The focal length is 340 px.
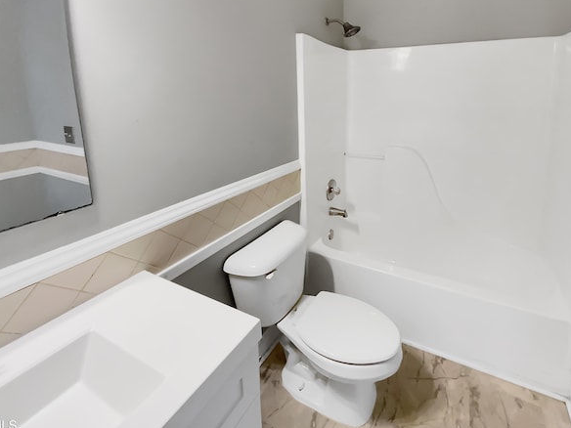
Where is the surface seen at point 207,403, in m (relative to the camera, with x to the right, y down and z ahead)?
(-0.16, 0.38, 0.70)

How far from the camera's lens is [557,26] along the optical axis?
1.74 meters

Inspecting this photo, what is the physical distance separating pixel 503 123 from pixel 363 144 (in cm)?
81

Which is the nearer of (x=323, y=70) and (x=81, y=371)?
(x=81, y=371)

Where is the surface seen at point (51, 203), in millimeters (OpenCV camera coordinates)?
(-576, -26, 864)

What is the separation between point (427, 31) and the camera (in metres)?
2.03

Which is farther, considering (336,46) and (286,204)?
(336,46)

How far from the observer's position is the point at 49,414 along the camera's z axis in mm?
735

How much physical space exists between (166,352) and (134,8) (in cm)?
90

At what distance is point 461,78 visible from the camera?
1.92m

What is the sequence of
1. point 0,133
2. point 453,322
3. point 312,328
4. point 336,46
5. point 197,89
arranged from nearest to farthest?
point 0,133, point 197,89, point 312,328, point 453,322, point 336,46

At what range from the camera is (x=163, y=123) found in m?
1.10

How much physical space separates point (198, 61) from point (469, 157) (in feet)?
5.34

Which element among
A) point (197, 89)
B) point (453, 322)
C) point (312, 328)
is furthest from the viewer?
point (453, 322)

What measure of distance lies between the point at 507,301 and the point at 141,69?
1730 millimetres

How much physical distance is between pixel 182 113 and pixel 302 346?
998 millimetres

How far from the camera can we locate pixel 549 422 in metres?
1.41

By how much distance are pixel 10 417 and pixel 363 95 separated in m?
2.20

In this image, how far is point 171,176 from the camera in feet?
3.75

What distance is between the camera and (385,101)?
2.17 m

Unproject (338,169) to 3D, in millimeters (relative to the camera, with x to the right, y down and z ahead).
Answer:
(359, -299, 2298)

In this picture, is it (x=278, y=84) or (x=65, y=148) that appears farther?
(x=278, y=84)

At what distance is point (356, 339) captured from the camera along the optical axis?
1.34 m
